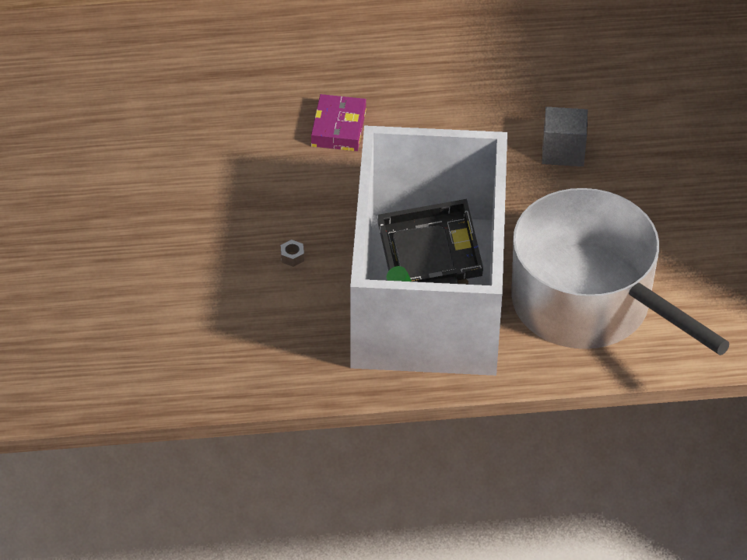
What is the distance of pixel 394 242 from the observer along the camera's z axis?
3377 millimetres

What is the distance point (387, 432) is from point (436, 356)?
813mm

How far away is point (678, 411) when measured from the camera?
4142 mm

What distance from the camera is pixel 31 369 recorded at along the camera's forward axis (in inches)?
131.36

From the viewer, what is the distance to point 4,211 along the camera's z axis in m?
3.530

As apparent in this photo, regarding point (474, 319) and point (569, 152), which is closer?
point (474, 319)

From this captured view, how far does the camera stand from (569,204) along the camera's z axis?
11.243 ft

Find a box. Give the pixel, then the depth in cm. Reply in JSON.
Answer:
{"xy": [564, 136], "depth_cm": 355.2}

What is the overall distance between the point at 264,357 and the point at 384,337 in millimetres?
178

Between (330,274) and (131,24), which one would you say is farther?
(131,24)

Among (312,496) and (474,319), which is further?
(312,496)

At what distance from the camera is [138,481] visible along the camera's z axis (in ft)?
13.242

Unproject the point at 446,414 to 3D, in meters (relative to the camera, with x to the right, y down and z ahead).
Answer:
(0.099, 0.182, 3.310)

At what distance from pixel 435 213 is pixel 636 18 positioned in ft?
2.001

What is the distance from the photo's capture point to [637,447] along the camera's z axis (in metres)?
4.090

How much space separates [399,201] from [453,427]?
2.354 feet

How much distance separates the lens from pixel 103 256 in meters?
3.474

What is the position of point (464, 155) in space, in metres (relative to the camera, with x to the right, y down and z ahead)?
(0.128, -0.174, 3.425)
